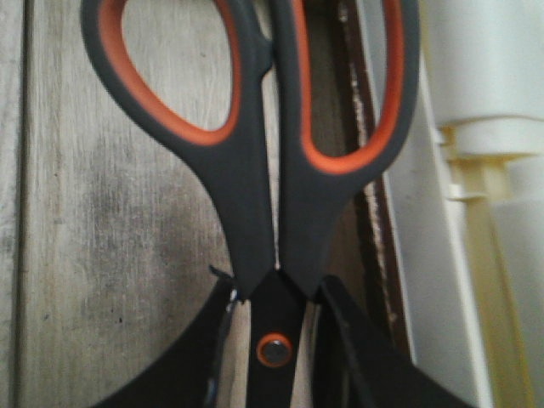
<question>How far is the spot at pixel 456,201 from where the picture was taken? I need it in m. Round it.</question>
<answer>0.16 meters.</answer>
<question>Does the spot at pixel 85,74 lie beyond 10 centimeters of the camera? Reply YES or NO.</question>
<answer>YES.</answer>
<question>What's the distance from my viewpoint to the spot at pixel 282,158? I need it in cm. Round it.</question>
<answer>9 centimeters.</answer>
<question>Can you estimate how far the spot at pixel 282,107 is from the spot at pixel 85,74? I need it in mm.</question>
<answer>170 millimeters.</answer>
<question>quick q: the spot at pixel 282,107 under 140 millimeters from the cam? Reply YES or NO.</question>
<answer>YES.</answer>
